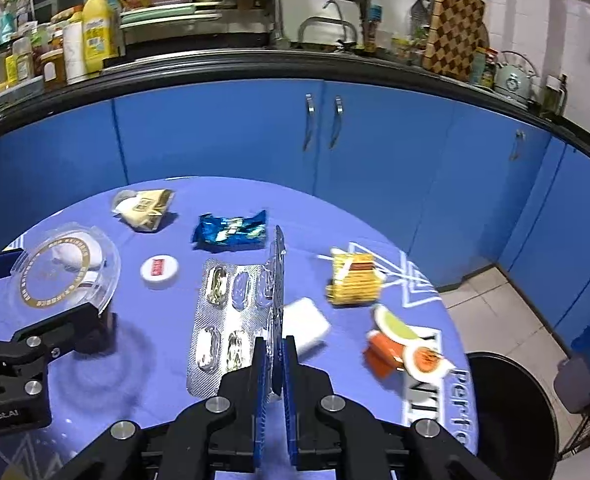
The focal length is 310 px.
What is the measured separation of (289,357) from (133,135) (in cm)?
49.2

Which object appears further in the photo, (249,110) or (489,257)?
(489,257)

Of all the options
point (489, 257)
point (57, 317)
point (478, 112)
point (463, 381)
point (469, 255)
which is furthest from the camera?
point (489, 257)

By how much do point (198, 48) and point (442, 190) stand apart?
2.824 feet

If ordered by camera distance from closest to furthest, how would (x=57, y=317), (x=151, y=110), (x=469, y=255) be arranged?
(x=57, y=317) < (x=151, y=110) < (x=469, y=255)

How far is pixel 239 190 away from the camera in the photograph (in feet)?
1.419

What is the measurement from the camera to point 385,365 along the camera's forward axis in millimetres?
210

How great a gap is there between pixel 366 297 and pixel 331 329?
0.046 m

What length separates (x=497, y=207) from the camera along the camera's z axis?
0.972 m

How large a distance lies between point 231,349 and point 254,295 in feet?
0.098

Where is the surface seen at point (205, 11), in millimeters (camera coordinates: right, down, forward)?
(-225, -632, 635)

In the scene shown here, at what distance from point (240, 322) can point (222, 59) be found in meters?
0.479

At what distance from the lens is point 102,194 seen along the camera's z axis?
407 mm

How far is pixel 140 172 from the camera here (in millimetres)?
490

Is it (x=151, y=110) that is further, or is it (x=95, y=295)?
(x=151, y=110)

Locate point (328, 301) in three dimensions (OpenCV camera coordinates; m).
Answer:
(0.031, 0.057, 0.277)

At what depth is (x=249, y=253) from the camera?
1.057 feet

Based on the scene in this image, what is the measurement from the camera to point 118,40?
2.035ft

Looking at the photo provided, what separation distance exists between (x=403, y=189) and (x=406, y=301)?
535 millimetres

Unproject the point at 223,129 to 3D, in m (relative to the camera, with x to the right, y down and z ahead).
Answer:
(-0.123, -0.198, 0.505)

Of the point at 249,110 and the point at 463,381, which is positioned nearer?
the point at 463,381

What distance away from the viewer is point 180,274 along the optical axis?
0.941 ft

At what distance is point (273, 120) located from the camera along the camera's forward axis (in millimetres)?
528
